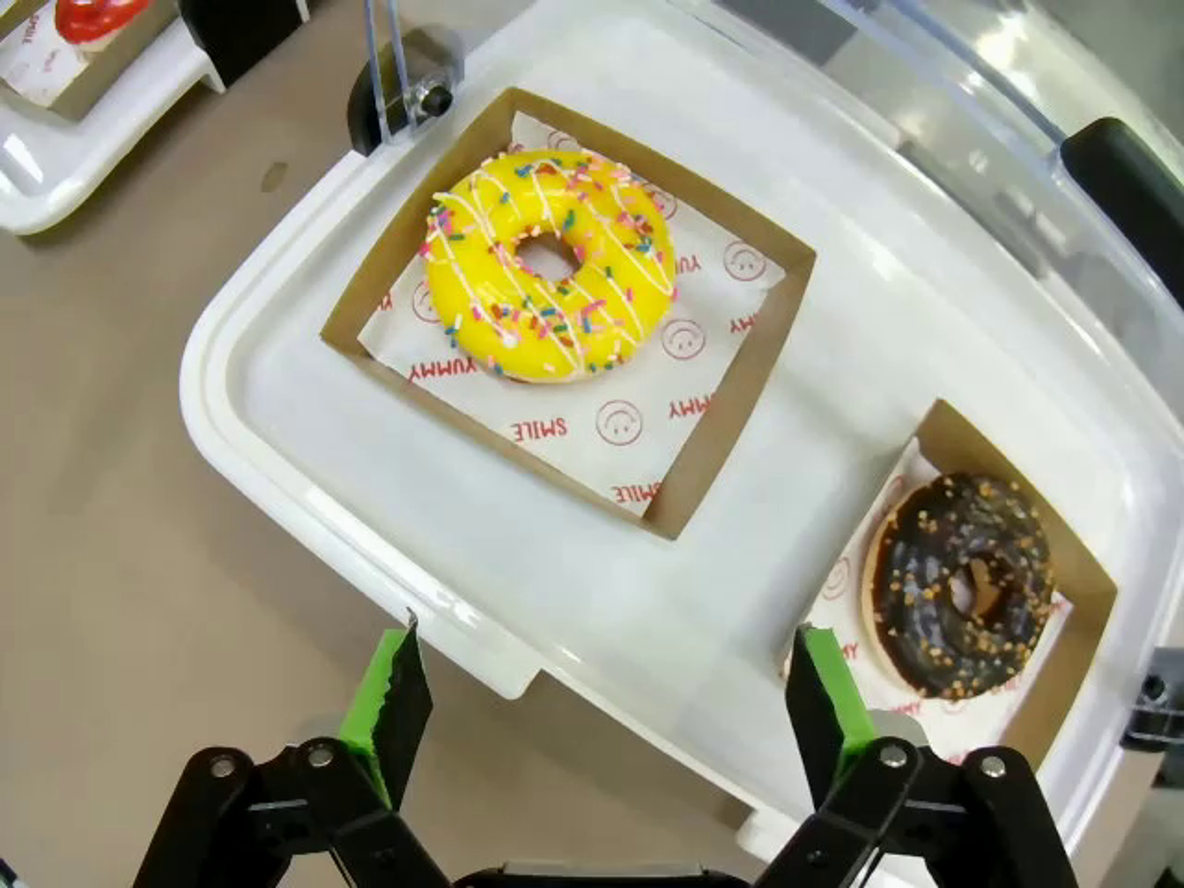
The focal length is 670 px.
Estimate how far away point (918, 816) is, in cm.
8.4
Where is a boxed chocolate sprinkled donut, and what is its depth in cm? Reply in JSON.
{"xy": [964, 600], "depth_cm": 24.3}
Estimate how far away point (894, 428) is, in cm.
26.9
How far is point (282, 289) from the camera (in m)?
0.227
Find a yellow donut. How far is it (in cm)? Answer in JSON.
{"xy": [537, 328], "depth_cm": 22.1}
